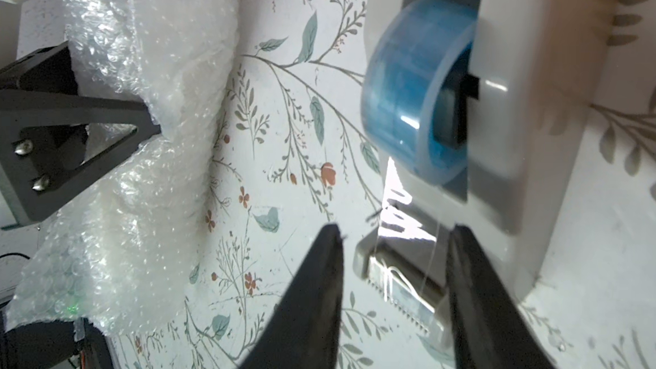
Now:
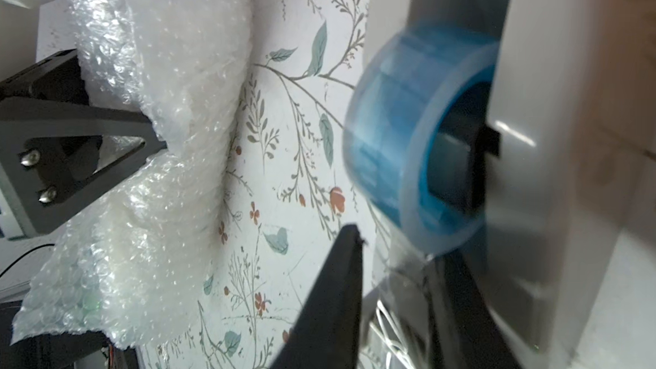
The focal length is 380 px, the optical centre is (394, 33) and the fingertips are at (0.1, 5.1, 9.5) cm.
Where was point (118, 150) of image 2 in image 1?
[108, 139]
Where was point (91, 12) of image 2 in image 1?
[87, 3]
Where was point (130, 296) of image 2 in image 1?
[121, 281]
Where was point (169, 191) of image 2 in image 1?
[159, 177]
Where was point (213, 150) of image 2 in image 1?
[202, 136]
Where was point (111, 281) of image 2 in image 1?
[102, 267]
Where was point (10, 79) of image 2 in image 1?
out of view
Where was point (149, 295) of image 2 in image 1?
[140, 280]
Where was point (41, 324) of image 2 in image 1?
[33, 312]
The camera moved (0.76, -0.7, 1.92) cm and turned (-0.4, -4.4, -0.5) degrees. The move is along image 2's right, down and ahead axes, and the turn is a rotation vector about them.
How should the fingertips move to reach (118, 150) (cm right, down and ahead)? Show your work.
Match in image 1: (108, 139)
Lens distortion: small
Without the rotation = (108, 139) rotated by (0.4, 4.4, 0.5) degrees = (151, 128)
Parallax in x = 151 - 118 = 33 px
Pixels from centre = 151 - 394 = -243 px
Depth = (focal length × move right - pixels from centre × move ahead) / parallax = (380 × 0.76 - (-243) × 1.92) / 33 = (288.8 - (-466.56)) / 33 = 755.36 / 33 = 22.9 cm
Right of the camera ≈ -16.7 cm
Down from the camera ≈ 6.6 cm
From the fingertips = (right, down, depth) - fingertips = (-16.7, 6.6, 22.9) - (0.1, 5.1, 9.5) = (-16.8, 1.5, 13.4) cm
Between the fingers? no
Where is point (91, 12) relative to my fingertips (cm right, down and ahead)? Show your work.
Match in image 1: (87, 3)
Lens distortion: small
Without the rotation = (87, 3) rotated by (0.4, 4.4, 0.5) degrees = (133, 0)
Parallax in x = 133 - 91 = 42 px
Pixels from centre = 133 - 394 = -261 px
Depth = (focal length × move right - pixels from centre × move ahead) / parallax = (380 × 0.76 - (-261) × 1.92) / 42 = (288.8 - (-501.12)) / 42 = 789.92 / 42 = 18.8 cm
Right of the camera = (x - centre x) × depth / focal length = (91 - 394) × 18.8 / 380 = -15.0 cm
Down from the camera = (y - centre y) × depth / focal length = (12 - 33) × 18.8 / 380 = -1.0 cm
From the fingertips = (right, down, depth) - fingertips = (-15.0, -1.0, 18.8) - (0.1, 5.1, 9.5) = (-15.1, -6.1, 9.3) cm
Between the fingers? no
